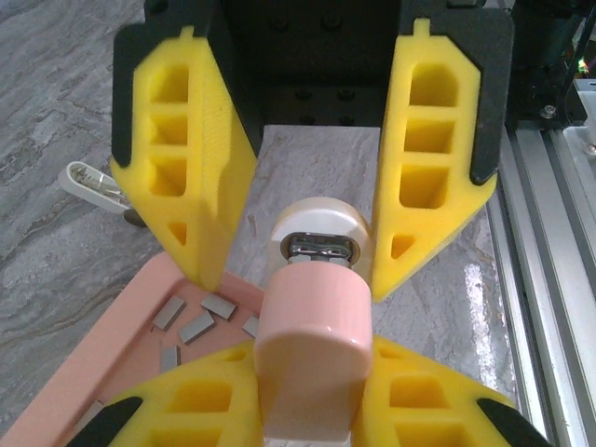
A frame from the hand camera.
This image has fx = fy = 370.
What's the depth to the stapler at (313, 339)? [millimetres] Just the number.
60

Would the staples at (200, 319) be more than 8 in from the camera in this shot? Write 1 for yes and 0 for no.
1

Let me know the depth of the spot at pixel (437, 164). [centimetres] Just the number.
8

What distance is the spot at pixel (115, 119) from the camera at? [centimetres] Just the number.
9

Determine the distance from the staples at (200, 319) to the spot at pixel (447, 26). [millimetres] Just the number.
244

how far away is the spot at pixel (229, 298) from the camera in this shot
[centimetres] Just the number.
28

